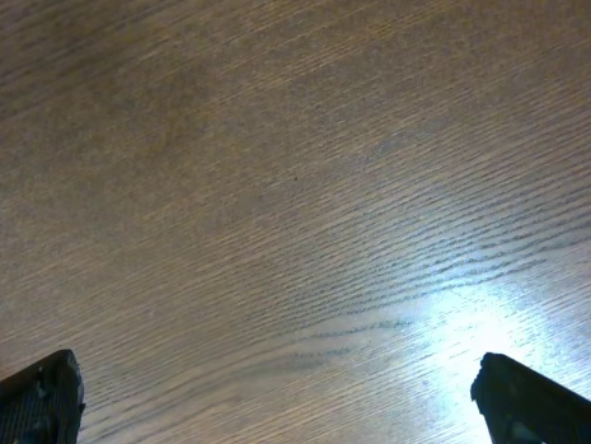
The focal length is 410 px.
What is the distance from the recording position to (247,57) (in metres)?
0.182

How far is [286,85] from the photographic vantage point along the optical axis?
18.6 cm

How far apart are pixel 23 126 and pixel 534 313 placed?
0.267 m

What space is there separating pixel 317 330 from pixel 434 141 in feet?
0.356

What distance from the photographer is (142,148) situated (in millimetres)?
184

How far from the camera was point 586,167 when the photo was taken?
0.684 feet

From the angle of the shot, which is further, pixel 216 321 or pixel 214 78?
pixel 216 321

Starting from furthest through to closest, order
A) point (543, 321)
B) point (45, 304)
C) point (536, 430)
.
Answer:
point (543, 321), point (45, 304), point (536, 430)

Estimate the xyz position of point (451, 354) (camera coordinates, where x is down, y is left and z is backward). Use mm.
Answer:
(70, -83, -221)

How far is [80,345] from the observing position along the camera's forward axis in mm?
199

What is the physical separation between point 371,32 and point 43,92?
0.484 feet

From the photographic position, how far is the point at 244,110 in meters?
0.186

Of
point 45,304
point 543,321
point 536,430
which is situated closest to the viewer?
point 536,430

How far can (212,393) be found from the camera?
0.212 m

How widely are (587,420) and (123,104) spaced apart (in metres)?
0.186

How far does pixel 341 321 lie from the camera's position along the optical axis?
0.692ft

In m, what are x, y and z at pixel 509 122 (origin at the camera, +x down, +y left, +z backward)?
(-0.047, -0.101, -0.200)

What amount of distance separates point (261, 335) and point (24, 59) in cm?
16.6

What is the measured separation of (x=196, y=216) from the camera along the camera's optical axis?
0.633 feet

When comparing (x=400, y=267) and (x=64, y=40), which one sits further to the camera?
(x=400, y=267)

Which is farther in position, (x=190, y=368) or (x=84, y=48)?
(x=190, y=368)

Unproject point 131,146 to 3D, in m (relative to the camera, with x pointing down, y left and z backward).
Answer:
(-0.034, 0.074, -0.183)

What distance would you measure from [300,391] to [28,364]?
138 millimetres
